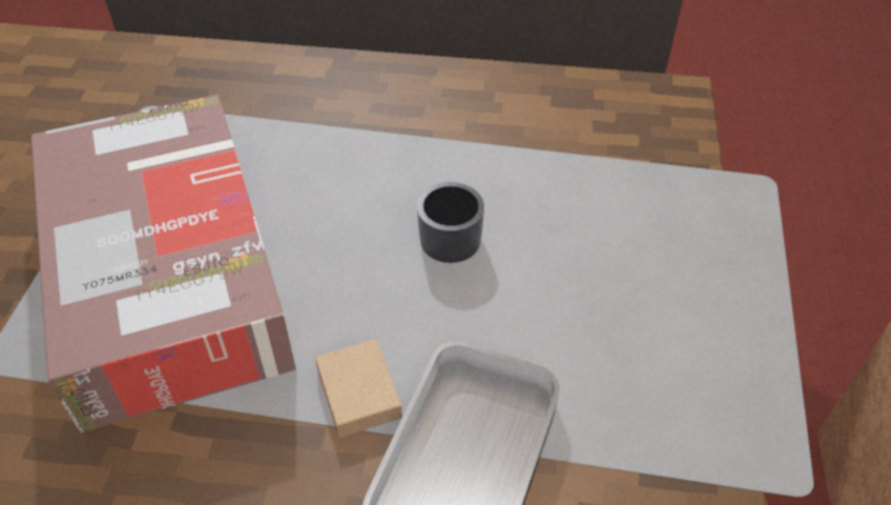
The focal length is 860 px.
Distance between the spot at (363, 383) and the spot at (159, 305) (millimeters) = 137 mm
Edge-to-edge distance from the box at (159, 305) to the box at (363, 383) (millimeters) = 14 mm
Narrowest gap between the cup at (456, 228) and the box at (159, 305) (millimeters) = 114 mm
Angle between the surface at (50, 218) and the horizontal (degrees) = 0 degrees
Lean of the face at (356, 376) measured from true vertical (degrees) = 90 degrees
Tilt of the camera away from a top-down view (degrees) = 41 degrees
